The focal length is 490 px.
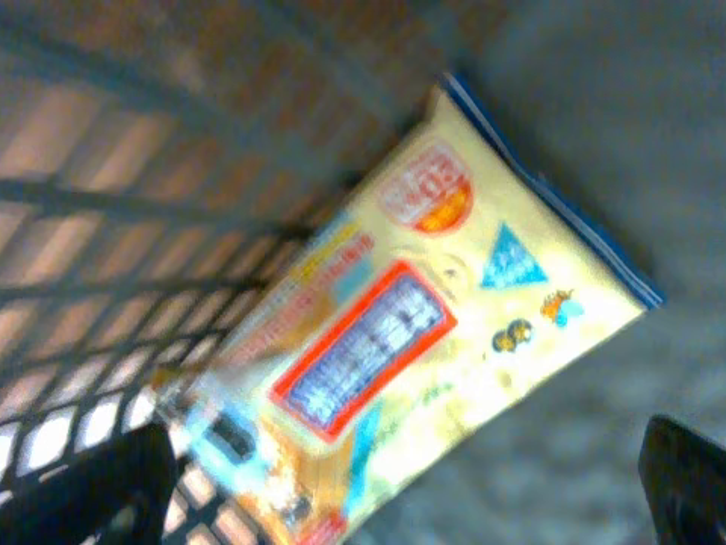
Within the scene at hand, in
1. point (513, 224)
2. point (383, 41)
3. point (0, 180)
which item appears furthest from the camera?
point (513, 224)

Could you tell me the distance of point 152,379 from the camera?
244 millimetres

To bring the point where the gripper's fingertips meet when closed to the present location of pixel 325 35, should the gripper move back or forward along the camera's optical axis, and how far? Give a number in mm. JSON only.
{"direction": "forward", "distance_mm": 54}

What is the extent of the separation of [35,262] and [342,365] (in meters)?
0.122

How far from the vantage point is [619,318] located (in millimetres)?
211

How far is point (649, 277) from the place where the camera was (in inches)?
8.40

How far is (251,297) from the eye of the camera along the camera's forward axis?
255mm

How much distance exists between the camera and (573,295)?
21.1 centimetres

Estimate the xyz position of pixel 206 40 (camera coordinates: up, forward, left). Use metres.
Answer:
(0.057, 0.124, 0.038)

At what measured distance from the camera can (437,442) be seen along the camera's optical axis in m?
0.238

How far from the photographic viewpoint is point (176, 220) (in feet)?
0.564

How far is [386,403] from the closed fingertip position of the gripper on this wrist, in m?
0.141

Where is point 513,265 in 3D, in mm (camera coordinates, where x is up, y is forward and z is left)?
(3, 213, -67)

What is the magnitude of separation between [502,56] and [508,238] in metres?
0.084

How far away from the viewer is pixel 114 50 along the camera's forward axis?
0.366ft

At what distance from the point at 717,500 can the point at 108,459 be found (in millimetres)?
93

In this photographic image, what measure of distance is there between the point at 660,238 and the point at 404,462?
0.529 ft

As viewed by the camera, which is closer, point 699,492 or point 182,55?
point 699,492

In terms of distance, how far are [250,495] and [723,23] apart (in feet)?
0.972

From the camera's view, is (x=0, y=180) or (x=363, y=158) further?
(x=363, y=158)

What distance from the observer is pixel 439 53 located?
0.640ft

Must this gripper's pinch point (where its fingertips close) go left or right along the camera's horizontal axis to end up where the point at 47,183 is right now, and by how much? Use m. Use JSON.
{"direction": "left", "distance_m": 0.085}

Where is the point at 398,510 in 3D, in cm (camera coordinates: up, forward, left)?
(-12.5, 25.6, -1.9)

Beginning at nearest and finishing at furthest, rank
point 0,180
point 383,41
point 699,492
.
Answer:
point 699,492, point 0,180, point 383,41

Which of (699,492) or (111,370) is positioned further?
(111,370)

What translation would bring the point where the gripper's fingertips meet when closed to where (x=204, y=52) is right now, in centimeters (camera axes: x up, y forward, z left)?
(8.9, 3.2, 4.8)

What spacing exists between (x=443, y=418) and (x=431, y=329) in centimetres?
4.6
